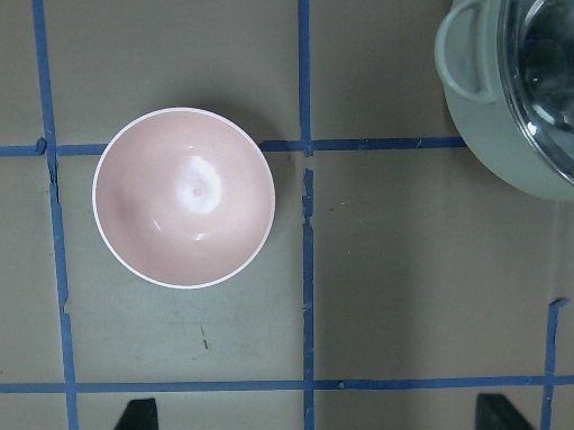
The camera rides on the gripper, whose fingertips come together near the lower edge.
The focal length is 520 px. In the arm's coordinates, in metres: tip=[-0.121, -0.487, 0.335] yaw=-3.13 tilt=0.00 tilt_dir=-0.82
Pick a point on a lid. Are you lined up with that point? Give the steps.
Lid: pixel (565, 11)
Spot straight below the gripper: (289, 244)
Offset right in the picture ≈ 0.226 m
Offset up in the picture ≈ 0.195 m
Picture right, in the arm's axes = (cos(yaw), sin(yaw)) = (cos(-3.13), sin(-3.13)) = (-1.000, -0.012)
Picture up, in the arm's axes = (-sin(yaw), cos(yaw)) = (0.012, -1.000)
Move = offset right × picture right + offset up × picture up = 0.226 × (-1.000, -0.012) + 0.195 × (0.012, -1.000) = (-0.224, -0.198) m
New position = tip + move = (-0.121, -0.487) + (-0.224, -0.198) = (-0.345, -0.685) m
Length of the move = √((-0.224)² + (-0.198)²) = 0.299 m
Lined up (within 0.02 m)? 0.299 ≥ 0.02, so no
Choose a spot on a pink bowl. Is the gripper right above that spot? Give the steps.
Pink bowl: pixel (183, 188)
Spot straight below the gripper: (289, 244)
Offset right in the picture ≈ -0.097 m
Offset up in the picture ≈ 0.056 m
Picture right, in the arm's axes = (cos(yaw), sin(yaw)) = (cos(-3.13), sin(-3.13)) = (-1.000, -0.012)
Picture up, in the arm's axes = (-sin(yaw), cos(yaw)) = (0.012, -1.000)
Move = offset right × picture right + offset up × picture up = -0.097 × (-1.000, -0.012) + 0.056 × (0.012, -1.000) = (0.098, -0.055) m
New position = tip + move = (-0.121, -0.487) + (0.098, -0.055) = (-0.023, -0.542) m
Length of the move = √(0.098² + (-0.055)²) = 0.112 m
Lined up (within 0.02 m)? 0.112 ≥ 0.02, so no
